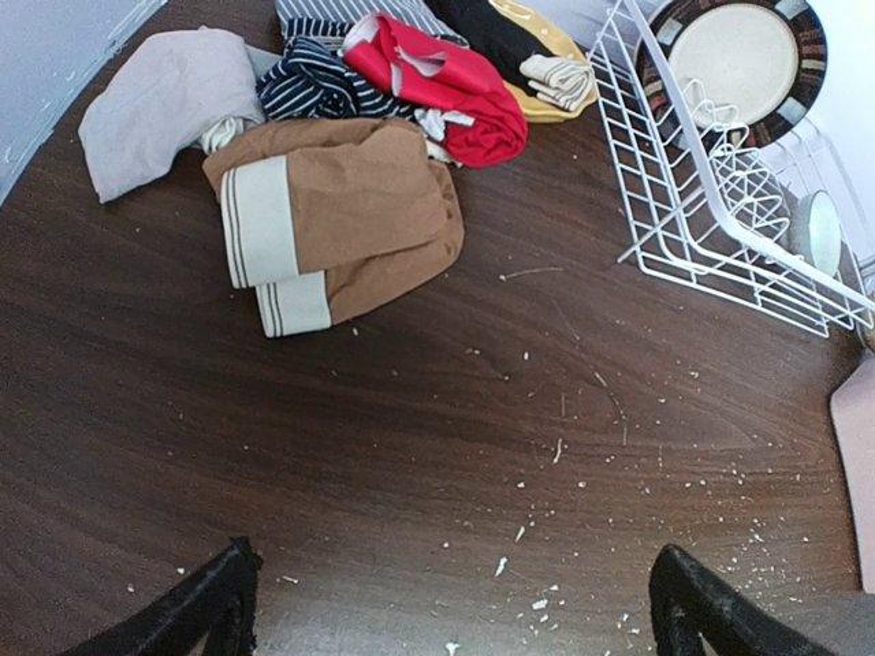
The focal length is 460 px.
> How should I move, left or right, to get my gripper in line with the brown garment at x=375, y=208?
From what I can see, left.
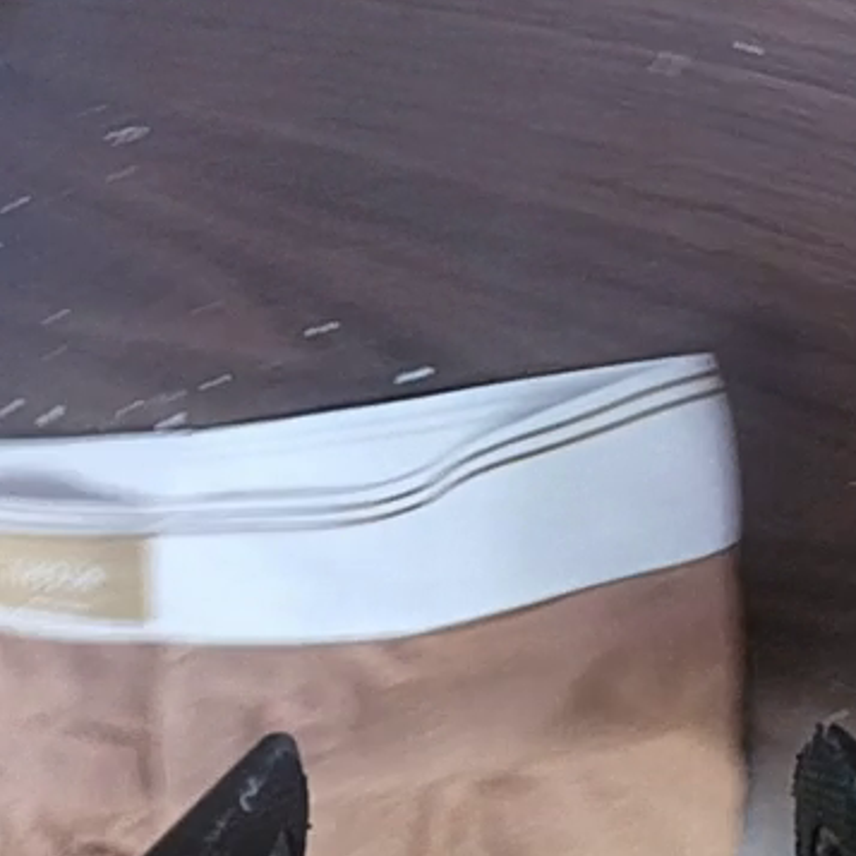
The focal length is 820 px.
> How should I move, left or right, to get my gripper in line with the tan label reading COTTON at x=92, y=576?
From what I can see, left.
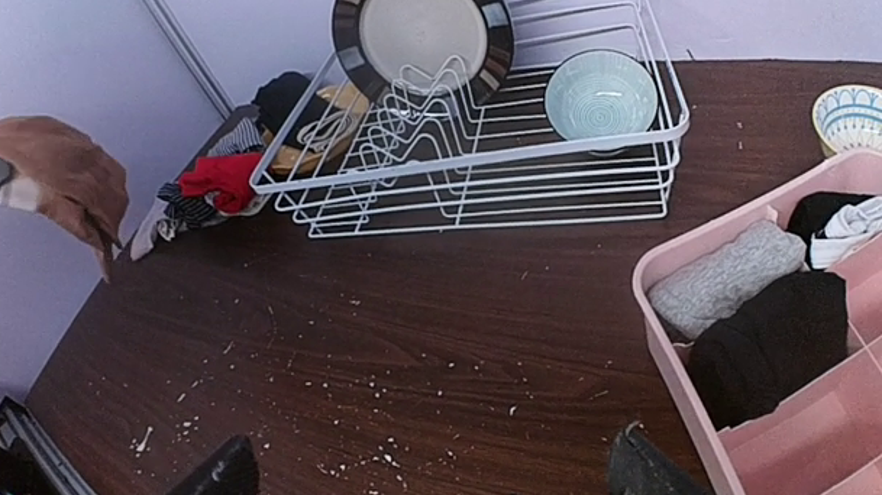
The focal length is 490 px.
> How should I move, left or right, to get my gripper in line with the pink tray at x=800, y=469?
From what I can see, right.
